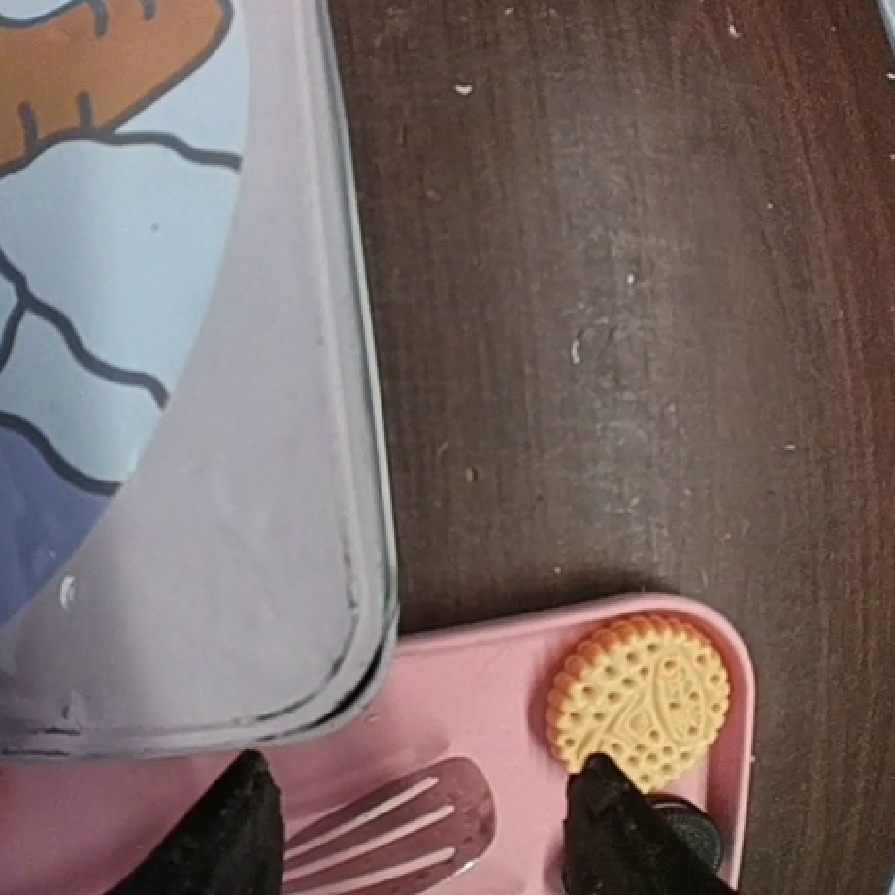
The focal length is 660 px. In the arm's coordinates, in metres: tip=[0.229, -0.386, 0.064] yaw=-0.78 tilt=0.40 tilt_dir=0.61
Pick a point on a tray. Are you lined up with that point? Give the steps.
Tray: pixel (466, 690)
Going straight down, the gripper lands at: (407, 671)
Gap right in the image: about 0.014 m
Gap up in the image: about -0.006 m
Image right, in the arm's axes = (cos(yaw), sin(yaw)) = (cos(-0.78), sin(-0.78)) = (0.711, -0.703)
Image up, in the arm's axes = (-sin(yaw), cos(yaw)) = (0.703, 0.711)
Move = gap right * image right + gap up * image up = 0.014 * (0.711, -0.703) + (-0.006) * (0.703, 0.711) = (0.006, -0.014) m
New position = tip + move = (0.229, -0.386) + (0.006, -0.014) = (0.235, -0.400) m
Length of the move = sqrt(0.006^2 + (-0.014)^2) = 0.015 m
Lined up (within 0.02 m)? 0.015 < 0.02, so yes
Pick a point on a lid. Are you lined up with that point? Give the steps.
Lid: pixel (86, 521)
Going straight down, the gripper lands at: (407, 671)
Gap right in the image: about -0.043 m
Gap up in the image: about 0.045 m
Image right, in the arm's axes = (cos(yaw), sin(yaw)) = (cos(-0.78), sin(-0.78)) = (0.711, -0.703)
Image up, in the arm's axes = (-sin(yaw), cos(yaw)) = (0.703, 0.711)
Move = gap right * image right + gap up * image up = -0.043 * (0.711, -0.703) + 0.045 * (0.703, 0.711) = (0.001, 0.062) m
New position = tip + move = (0.229, -0.386) + (0.001, 0.062) = (0.230, -0.324) m
Length of the move = sqrt(0.001^2 + 0.062^2) = 0.062 m
Lined up (within 0.02 m)? 0.062 >= 0.02, so no
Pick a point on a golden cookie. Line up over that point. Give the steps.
Golden cookie: pixel (639, 696)
Going straight down, the gripper lands at: (407, 671)
Gap right in the image: about 0.054 m
Gap up in the image: about -0.007 m
Image right, in the arm's axes = (cos(yaw), sin(yaw)) = (cos(-0.78), sin(-0.78)) = (0.711, -0.703)
Image up, in the arm's axes = (-sin(yaw), cos(yaw)) = (0.703, 0.711)
Move = gap right * image right + gap up * image up = 0.054 * (0.711, -0.703) + (-0.007) * (0.703, 0.711) = (0.033, -0.043) m
New position = tip + move = (0.229, -0.386) + (0.033, -0.043) = (0.262, -0.429) m
Length of the move = sqrt(0.033^2 + (-0.043)^2) = 0.054 m
Lined up before moving (within 0.02 m)? 0.054 >= 0.02, so no
